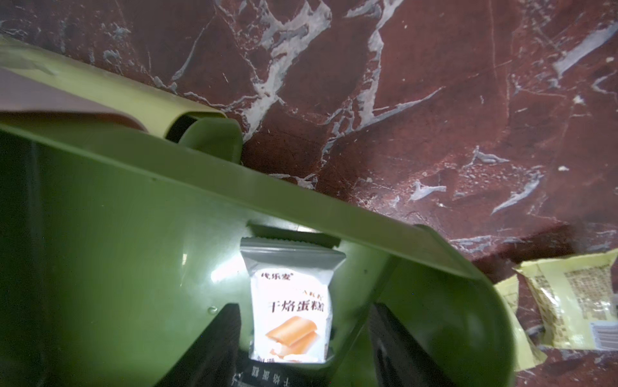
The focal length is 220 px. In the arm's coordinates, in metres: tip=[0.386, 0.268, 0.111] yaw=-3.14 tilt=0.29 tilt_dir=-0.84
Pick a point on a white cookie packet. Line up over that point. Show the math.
White cookie packet: pixel (290, 269)
Where the gripper would land: (314, 278)
Gap right in the image: about -0.013 m
Gap up in the image: about 0.005 m
Image right, in the arm's axes = (cos(yaw), sin(yaw)) = (cos(-3.14), sin(-3.14)) = (-1.000, -0.002)
Image up, in the arm's axes = (-sin(yaw), cos(yaw)) = (0.002, -1.000)
Move = gap right * image right + gap up * image up = -0.013 * (-1.000, -0.002) + 0.005 * (0.002, -1.000) = (0.013, -0.005) m
Target = tip + move = (0.386, 0.268) + (0.013, -0.005) = (0.399, 0.263) m
Distance to move = sqrt(0.013^2 + (-0.005)^2) = 0.014 m
Lined up to begin with (within 0.02 m)? 0.014 < 0.02, so yes
